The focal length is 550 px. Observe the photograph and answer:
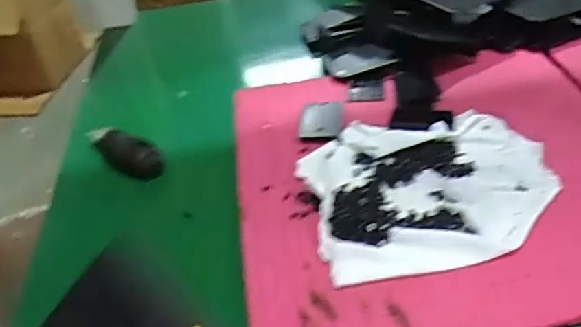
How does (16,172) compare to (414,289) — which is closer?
(414,289)

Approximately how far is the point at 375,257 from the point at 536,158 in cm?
16.0

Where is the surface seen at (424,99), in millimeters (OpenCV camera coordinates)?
(123, -58, 499)

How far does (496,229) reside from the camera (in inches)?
14.36

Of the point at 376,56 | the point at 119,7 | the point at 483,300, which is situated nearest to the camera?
the point at 483,300

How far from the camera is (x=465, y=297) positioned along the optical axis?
332 mm

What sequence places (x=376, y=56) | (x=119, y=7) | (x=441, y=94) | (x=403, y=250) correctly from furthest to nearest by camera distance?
(x=119, y=7) > (x=376, y=56) > (x=441, y=94) > (x=403, y=250)

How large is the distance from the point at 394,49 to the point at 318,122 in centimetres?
12.3

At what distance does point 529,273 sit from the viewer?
338 millimetres

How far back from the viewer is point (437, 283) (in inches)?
13.53

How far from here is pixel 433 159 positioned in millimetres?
428

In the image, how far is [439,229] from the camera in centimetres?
36.8

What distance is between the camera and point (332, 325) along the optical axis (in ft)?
1.09

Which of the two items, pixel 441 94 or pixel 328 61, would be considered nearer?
pixel 441 94

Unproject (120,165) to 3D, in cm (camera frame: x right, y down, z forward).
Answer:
(-14.6, 0.2, 48.3)

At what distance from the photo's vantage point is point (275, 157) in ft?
1.51

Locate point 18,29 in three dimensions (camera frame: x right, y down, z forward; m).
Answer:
(-0.980, -0.479, 2.062)

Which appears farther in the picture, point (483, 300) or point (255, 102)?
point (255, 102)

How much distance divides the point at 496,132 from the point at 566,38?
176mm

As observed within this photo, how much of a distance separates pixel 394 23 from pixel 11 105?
6.800 feet

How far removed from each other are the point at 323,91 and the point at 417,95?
0.300 ft

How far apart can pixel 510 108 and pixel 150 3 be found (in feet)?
4.46

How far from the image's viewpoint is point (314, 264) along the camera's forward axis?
369mm
